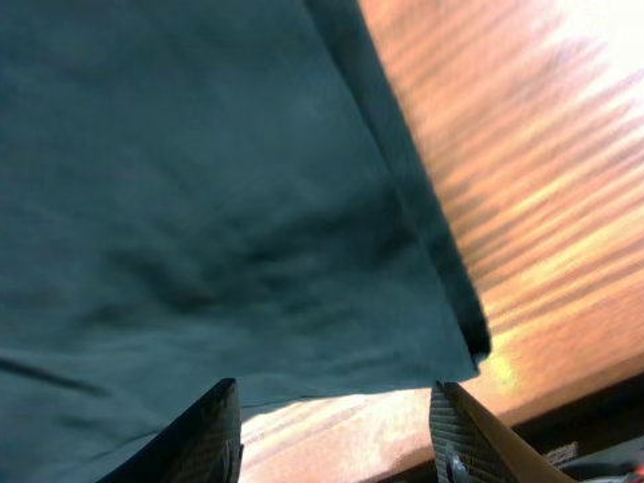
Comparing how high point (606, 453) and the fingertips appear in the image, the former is lower.
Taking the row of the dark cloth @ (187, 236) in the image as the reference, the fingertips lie below it.
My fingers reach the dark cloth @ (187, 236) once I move 4.8 cm to the left, 1.8 cm up and 4.6 cm forward.
